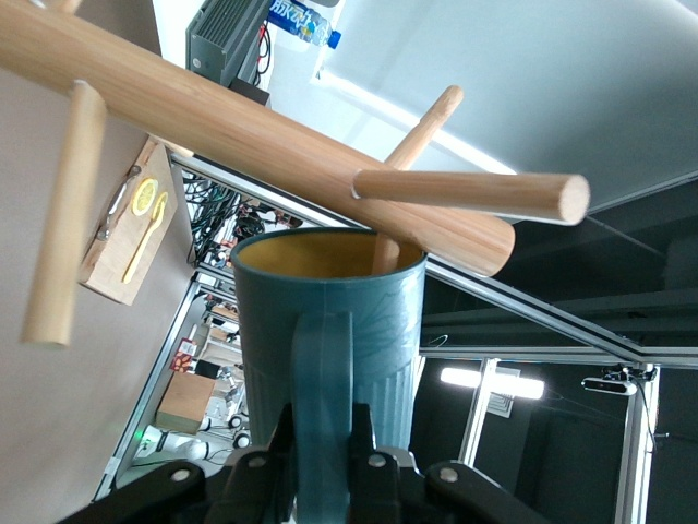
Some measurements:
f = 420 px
How far is the point at (494, 349) to the point at (36, 468)? (Unit: cm) Leave out the unit.
137.4
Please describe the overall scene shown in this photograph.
A black gripper holds a blue-green mug with a yellowish interior beside a wooden post fitted with round pegs. The view is tilted, with a wooden board carrying a few utensils lying on a plain surface to the left. Metal framing, tangled cables, a plastic bottle and bright lights appear in the background.
So how much further back is the point at (259, 18) than the pole near (251, 131), then? (Unit: cm) Leave out the unit.
65.1
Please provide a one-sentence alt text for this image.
A robot gripper holds a blue-green mug close to a wooden stand with several pegs in a workshop-like space.
Distance of the point at (492, 259) from the lens? (Unit: cm) Leave out the unit.
16.2
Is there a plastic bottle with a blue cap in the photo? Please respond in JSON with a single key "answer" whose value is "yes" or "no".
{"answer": "yes"}
Any idea how far the point at (440, 246) is from the cup near (327, 316)? (Unit: cm) Leave out the unit.
5.6
